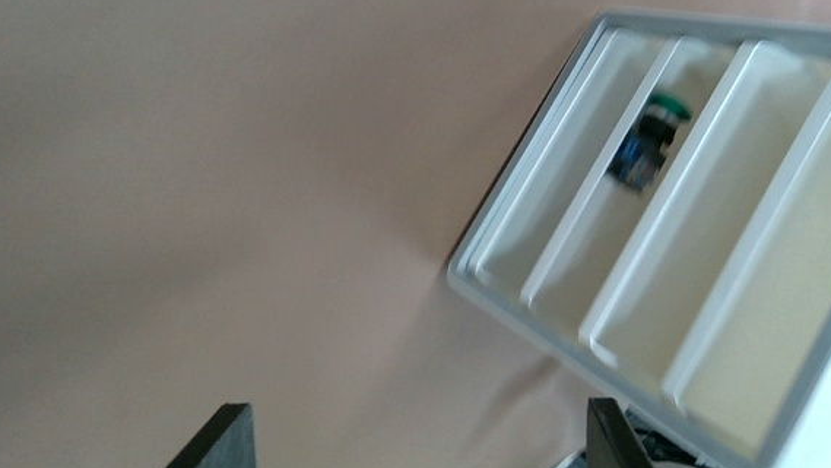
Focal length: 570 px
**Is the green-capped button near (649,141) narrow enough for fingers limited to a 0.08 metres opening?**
Yep.

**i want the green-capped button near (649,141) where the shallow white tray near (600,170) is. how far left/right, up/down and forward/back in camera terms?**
0.036 metres to the left, 0.023 metres down and 0.009 metres forward.

